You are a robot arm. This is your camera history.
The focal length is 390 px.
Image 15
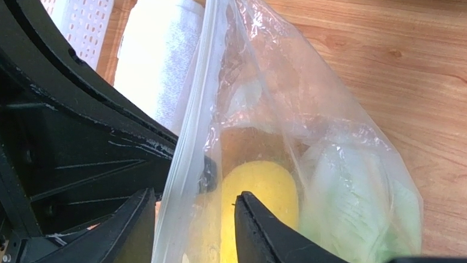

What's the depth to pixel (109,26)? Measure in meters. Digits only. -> 0.464
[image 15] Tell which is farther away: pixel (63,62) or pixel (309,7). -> pixel (309,7)
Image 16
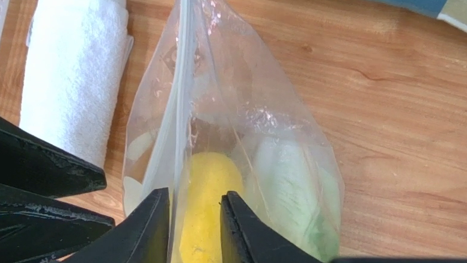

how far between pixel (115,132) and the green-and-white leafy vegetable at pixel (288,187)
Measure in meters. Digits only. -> 0.187
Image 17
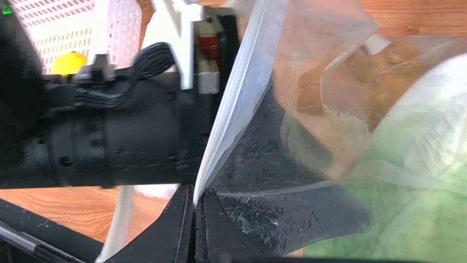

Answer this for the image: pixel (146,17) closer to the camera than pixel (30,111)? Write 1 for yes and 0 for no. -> 0
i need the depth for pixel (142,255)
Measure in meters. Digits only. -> 0.080
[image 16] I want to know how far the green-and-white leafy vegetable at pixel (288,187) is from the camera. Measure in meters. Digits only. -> 0.277
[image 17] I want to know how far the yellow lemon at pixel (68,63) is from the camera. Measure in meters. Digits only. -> 0.460
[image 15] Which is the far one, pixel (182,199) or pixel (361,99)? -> pixel (361,99)
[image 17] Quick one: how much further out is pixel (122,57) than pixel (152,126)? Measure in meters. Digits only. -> 0.266
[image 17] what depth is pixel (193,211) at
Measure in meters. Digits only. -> 0.115
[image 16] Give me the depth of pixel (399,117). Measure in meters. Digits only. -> 0.341
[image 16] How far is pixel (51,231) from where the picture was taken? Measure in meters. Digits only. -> 0.136
